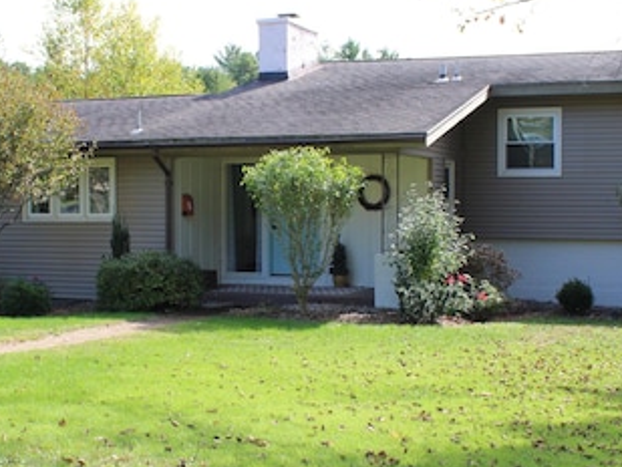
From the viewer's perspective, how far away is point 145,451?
6421mm

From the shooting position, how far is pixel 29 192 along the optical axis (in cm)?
1546

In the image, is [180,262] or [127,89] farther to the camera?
[127,89]

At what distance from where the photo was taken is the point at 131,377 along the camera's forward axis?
9.28 m

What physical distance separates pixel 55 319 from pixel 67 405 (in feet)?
22.8

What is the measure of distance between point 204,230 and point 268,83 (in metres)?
4.18

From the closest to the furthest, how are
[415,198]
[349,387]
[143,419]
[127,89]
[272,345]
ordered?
1. [143,419]
2. [349,387]
3. [272,345]
4. [415,198]
5. [127,89]

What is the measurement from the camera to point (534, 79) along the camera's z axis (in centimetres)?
1763

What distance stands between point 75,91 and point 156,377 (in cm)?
3454

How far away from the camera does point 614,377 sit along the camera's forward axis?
9913 millimetres

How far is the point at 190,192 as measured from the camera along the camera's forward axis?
17.5 metres

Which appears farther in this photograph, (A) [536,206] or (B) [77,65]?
(B) [77,65]

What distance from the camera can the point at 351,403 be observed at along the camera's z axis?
8.30m

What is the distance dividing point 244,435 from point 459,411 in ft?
6.59

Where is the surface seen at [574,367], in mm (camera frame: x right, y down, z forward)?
(2792, 1422, 10500)

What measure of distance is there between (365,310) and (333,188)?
7.24 feet

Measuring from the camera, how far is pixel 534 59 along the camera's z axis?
771 inches

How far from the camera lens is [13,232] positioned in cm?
1832

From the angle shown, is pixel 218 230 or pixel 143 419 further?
pixel 218 230

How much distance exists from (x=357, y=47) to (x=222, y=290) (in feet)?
166

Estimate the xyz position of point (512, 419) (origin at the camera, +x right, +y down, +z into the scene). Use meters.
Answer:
(1.58, 1.46, 7.74)

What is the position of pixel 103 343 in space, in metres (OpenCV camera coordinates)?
(-2.53, 1.34, 11.88)

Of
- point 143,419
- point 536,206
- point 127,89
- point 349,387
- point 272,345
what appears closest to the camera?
point 143,419
